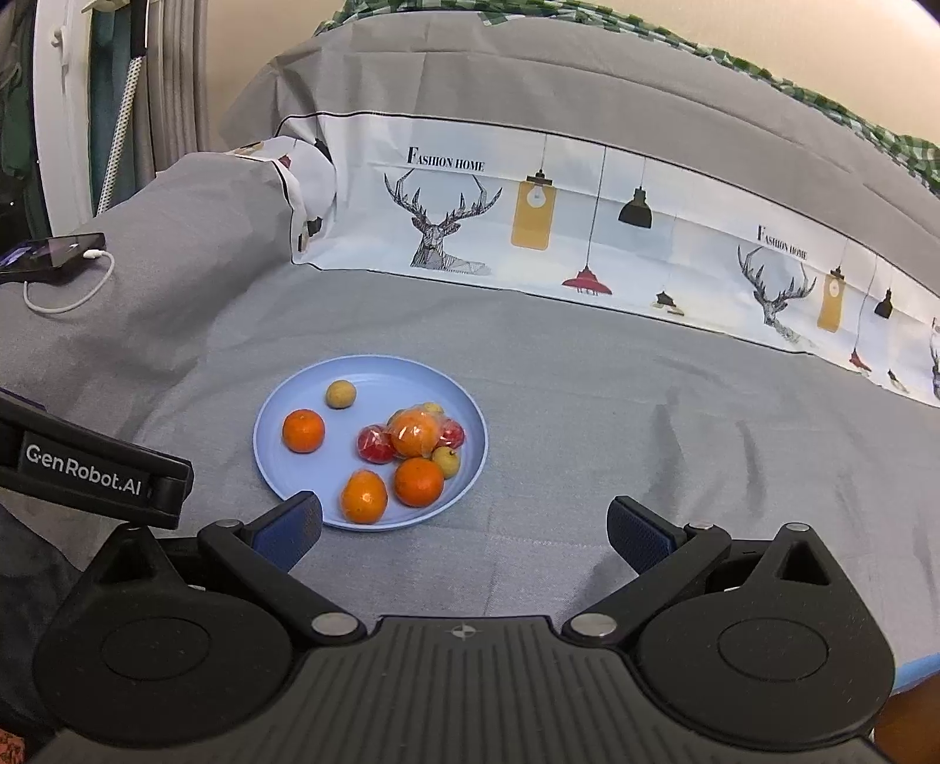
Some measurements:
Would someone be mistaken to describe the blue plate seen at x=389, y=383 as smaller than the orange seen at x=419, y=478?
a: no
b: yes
b
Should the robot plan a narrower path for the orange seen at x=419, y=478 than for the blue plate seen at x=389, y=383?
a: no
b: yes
b
